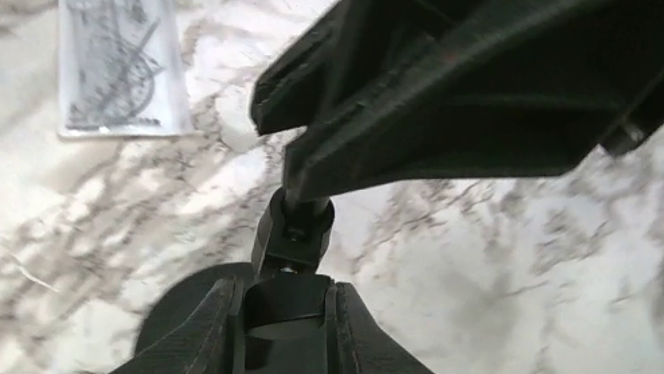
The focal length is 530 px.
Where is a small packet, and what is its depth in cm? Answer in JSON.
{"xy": [121, 66], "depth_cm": 36.2}
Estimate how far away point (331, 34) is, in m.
0.111
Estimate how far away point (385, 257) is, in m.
0.329
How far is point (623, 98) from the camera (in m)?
0.121
